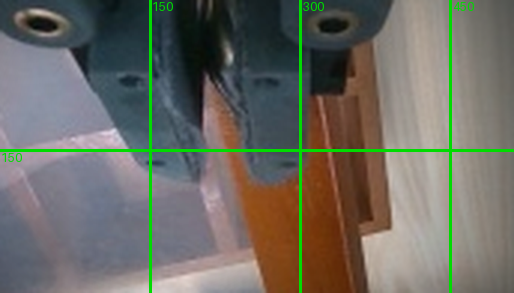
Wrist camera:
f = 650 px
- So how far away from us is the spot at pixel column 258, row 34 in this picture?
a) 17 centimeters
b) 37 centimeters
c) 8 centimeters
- c) 8 centimeters
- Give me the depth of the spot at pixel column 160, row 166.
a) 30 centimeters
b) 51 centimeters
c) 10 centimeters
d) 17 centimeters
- c) 10 centimeters
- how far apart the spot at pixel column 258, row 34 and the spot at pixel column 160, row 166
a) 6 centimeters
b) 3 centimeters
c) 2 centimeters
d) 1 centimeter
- b) 3 centimeters
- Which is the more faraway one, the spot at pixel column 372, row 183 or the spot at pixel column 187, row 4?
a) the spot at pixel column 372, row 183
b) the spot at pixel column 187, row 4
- a) the spot at pixel column 372, row 183
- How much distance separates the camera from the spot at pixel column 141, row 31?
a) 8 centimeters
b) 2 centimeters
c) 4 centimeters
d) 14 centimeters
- a) 8 centimeters
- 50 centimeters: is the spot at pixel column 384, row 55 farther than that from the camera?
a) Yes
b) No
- b) No
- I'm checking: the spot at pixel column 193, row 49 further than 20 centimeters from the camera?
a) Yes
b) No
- b) No
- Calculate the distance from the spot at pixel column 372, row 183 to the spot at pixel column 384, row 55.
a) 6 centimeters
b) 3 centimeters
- a) 6 centimeters
